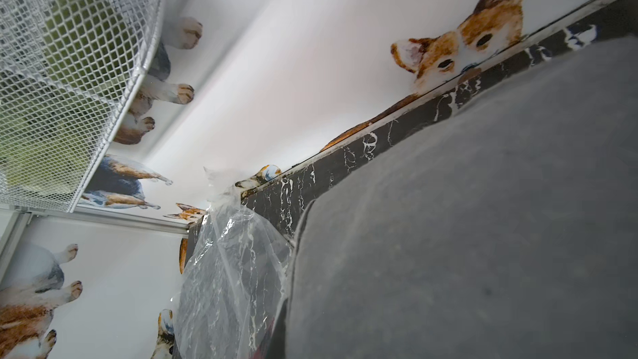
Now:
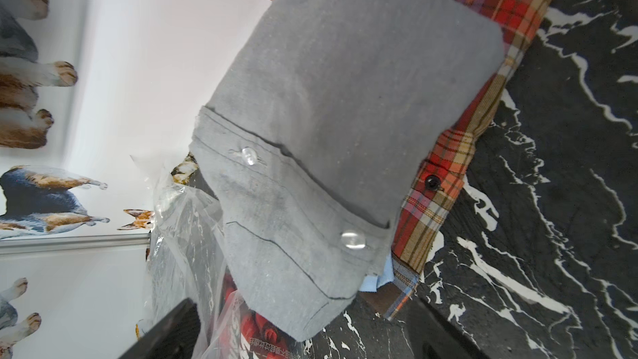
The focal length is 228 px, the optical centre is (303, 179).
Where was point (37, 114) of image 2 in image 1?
[143, 120]
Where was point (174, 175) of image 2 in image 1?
[234, 187]
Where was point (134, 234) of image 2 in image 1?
[175, 223]
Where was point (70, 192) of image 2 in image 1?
[138, 181]
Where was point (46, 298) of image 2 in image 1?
[90, 268]
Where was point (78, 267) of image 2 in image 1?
[121, 243]
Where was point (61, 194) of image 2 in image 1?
[130, 181]
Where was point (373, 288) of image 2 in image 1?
out of view
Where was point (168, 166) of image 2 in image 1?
[232, 180]
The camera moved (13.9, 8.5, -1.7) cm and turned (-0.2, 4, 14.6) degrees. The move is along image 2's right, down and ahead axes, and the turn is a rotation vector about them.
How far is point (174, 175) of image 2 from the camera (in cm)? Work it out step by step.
In image 1: (234, 187)
Lens distortion: small
Corrected for the turn = (234, 187) rotated by (0.2, -4, -14.6) degrees = (221, 206)
Parallax in x = 221 - 174 = 47 px
Pixels from centre = 221 - 303 = -82 px
Depth = (focal length * move right - pixels from centre * move ahead) / parallax = (228 * 13.9 - (-82) * (-1.7)) / 47 = (3169.2 - 139.4) / 47 = 3029.8 / 47 = 64.5 cm
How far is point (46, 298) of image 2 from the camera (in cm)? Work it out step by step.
In image 1: (90, 268)
Lens distortion: small, but non-square pixels can throw off triangulation
Estimated depth ~ 64.7 cm
